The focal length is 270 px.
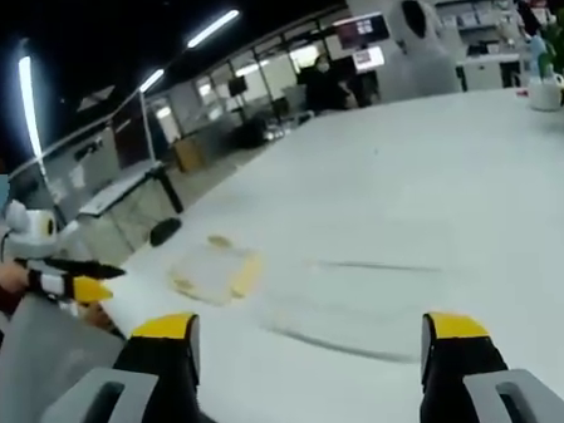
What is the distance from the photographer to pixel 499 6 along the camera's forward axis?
211.5 cm

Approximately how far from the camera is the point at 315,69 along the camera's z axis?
285.4 centimetres

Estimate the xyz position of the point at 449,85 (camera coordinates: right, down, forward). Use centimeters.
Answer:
(92.5, -69.7, 115.4)

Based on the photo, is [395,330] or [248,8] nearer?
[395,330]

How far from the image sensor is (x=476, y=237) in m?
0.25

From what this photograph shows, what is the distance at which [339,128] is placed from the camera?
92.8cm

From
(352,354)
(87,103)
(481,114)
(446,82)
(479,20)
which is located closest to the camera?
(352,354)

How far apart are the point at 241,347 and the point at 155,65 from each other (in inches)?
224.81

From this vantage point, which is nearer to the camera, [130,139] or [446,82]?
[130,139]

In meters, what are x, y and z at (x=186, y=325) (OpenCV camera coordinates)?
(-0.040, 0.047, 0.097)

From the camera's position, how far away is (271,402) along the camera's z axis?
0.19m

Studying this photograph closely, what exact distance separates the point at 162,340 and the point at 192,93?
570.4 centimetres

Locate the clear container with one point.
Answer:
(212, 270)

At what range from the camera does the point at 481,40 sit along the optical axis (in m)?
3.06

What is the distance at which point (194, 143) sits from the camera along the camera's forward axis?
15.406 ft

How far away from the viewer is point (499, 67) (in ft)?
5.66

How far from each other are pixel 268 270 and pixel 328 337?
15.0 centimetres

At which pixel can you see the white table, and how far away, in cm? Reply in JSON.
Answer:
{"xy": [493, 208], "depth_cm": 27.1}

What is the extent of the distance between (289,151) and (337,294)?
0.68 m
